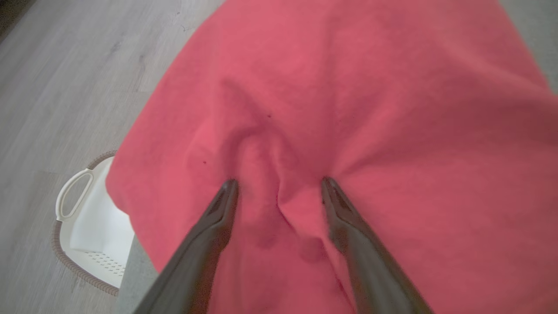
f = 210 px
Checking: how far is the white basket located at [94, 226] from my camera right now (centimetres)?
Roughly 45.4 cm from the viewpoint.
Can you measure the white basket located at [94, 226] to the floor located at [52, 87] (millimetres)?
Roughly 789 mm in a straight line.
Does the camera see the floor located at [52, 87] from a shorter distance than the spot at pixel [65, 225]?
no
